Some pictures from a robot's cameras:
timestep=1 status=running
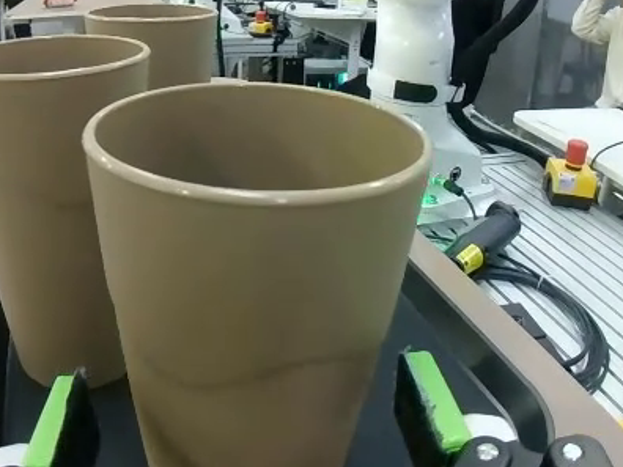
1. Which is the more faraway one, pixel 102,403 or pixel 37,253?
Pixel 102,403, it's more distant.
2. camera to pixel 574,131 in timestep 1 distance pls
It's roughly 39.5 inches from the lens.
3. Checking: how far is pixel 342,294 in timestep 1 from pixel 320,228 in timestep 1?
roughly 0.8 inches
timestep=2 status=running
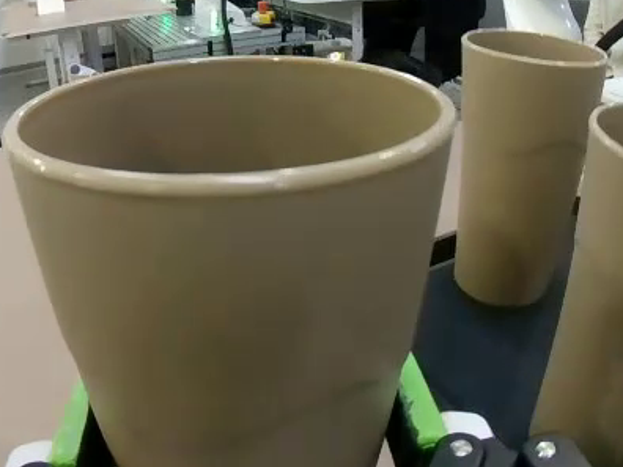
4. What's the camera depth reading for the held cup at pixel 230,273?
2.6 inches.
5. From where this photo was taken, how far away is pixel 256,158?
Depth: 5.1 inches.
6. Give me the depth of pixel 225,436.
Approximately 3.3 inches.
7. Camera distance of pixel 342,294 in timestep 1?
It's about 4.8 inches away.
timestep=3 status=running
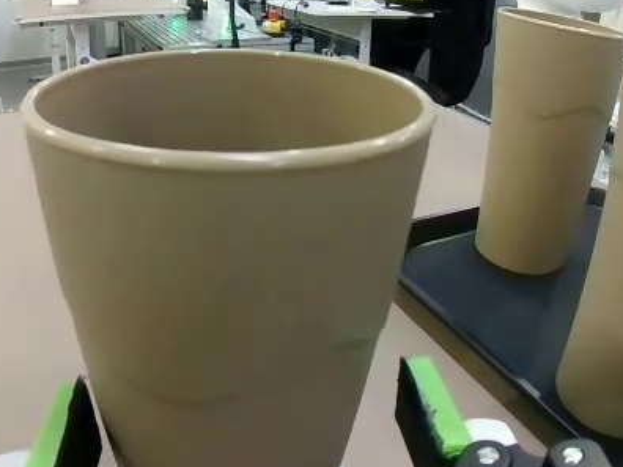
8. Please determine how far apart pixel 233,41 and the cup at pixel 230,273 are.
77.7 inches or so.
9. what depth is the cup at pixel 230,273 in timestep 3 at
Its depth is about 3.5 inches.
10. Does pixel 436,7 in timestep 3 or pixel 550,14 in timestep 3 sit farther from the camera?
Pixel 436,7 in timestep 3 lies farther out.
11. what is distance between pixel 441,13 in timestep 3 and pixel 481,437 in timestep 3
The distance is about 108.0 inches.
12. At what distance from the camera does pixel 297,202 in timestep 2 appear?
Close to 2.5 inches.
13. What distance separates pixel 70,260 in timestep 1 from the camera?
Maybe 8.5 inches.
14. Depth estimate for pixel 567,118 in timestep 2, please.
Roughly 10.6 inches.
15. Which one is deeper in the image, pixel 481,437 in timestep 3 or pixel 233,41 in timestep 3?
Pixel 233,41 in timestep 3, by depth.
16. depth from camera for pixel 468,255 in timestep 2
It's 13.6 inches away.
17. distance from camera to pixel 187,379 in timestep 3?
Roughly 4.0 inches from the viewpoint.
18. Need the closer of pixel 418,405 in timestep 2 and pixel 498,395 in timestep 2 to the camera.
That would be pixel 418,405 in timestep 2.
